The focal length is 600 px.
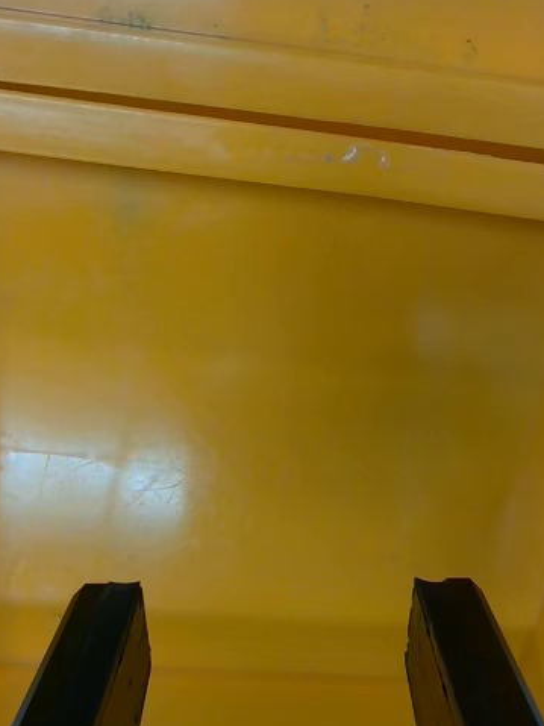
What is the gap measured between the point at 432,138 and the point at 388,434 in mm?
148

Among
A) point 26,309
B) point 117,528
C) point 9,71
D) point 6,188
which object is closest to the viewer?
point 9,71

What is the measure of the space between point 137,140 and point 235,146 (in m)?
0.025

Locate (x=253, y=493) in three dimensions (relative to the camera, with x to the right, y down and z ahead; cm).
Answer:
(-0.8, 6.0, 28.1)

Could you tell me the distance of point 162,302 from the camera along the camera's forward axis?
0.239m

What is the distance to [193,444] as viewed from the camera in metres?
0.269

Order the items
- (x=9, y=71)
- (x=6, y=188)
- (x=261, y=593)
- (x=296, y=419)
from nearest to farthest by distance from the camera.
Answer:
1. (x=9, y=71)
2. (x=6, y=188)
3. (x=296, y=419)
4. (x=261, y=593)

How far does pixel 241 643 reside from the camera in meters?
0.323

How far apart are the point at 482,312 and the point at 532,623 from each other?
0.610 feet

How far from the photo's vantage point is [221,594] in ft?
1.010

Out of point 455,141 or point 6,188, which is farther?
point 6,188

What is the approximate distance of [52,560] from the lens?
29.5 centimetres

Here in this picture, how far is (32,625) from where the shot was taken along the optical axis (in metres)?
0.313

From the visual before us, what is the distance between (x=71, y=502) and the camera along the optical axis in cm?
28.1

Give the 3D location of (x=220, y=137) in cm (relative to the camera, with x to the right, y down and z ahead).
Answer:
(-1.3, -5.9, 15.1)

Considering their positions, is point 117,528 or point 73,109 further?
point 117,528

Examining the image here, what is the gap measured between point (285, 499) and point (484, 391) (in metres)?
0.103

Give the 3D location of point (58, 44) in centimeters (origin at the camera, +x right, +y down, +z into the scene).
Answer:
(-5.2, -7.8, 14.0)

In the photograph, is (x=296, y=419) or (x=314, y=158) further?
(x=296, y=419)

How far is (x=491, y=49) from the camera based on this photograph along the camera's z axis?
200mm

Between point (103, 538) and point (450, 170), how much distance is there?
0.229 metres

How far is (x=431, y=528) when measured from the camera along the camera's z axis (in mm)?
294

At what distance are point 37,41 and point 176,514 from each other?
0.684ft
